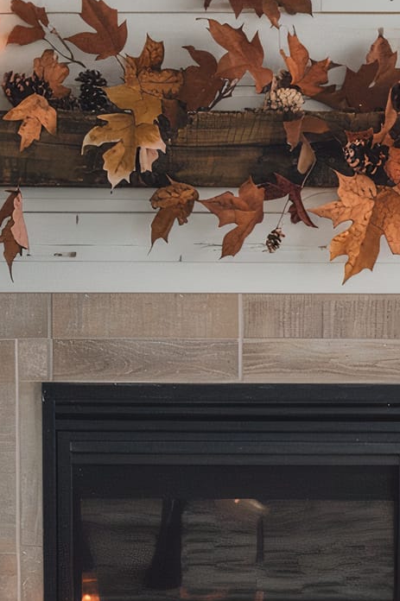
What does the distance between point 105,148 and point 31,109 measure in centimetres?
16

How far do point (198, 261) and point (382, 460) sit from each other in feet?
1.81

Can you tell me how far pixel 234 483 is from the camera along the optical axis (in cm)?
201

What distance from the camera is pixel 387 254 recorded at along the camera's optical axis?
6.34 feet

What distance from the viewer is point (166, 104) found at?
1837 mm

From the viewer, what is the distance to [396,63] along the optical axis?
1918 millimetres

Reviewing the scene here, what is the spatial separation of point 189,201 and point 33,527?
2.46ft

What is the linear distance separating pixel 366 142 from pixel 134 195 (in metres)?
0.48

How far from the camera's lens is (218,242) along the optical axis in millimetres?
1939

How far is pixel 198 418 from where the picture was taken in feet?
6.48

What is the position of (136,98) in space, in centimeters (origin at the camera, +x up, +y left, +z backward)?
(38, 12, -180)

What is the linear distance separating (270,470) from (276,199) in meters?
0.56

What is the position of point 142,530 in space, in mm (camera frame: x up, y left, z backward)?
(-482, 118, -2041)

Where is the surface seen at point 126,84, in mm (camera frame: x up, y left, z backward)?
(409, 138, -1821)

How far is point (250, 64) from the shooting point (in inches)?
70.4

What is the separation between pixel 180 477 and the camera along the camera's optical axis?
6.63ft

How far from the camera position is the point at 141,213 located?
6.38ft

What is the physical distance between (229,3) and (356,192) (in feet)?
1.54
